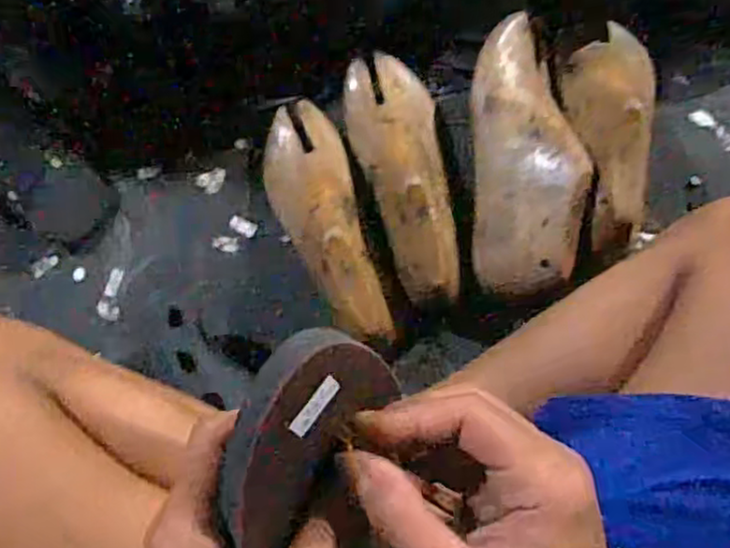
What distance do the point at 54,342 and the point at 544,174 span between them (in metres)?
0.376

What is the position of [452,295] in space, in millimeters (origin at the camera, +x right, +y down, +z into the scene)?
(69, 17, 556)

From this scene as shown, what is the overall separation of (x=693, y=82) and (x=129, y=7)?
481mm

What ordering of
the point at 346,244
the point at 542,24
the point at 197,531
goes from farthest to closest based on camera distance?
the point at 542,24 → the point at 346,244 → the point at 197,531

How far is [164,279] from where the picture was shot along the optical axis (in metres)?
0.629

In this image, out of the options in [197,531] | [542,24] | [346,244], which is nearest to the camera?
[197,531]

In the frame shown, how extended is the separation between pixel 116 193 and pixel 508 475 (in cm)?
49.3

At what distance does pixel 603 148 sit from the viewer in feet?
1.802

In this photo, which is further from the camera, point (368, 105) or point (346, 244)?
point (368, 105)

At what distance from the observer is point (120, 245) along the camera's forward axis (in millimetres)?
634

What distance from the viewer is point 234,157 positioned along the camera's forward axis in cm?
63.8

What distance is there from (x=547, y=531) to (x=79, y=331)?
0.498 metres

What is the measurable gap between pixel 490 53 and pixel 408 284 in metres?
0.203

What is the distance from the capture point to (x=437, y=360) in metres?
0.555

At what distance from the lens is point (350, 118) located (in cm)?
62.0

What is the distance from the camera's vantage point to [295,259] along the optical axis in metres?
0.625

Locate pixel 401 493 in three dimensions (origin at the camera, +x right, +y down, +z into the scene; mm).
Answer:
(14, 84, 269)

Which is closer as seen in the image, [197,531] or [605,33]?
[197,531]

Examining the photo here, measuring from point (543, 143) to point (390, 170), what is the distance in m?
0.122

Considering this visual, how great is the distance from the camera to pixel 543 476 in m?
0.254

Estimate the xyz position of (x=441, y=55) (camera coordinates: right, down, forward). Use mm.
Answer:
(67, -192, 624)

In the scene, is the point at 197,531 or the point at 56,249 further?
the point at 56,249

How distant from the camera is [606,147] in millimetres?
546
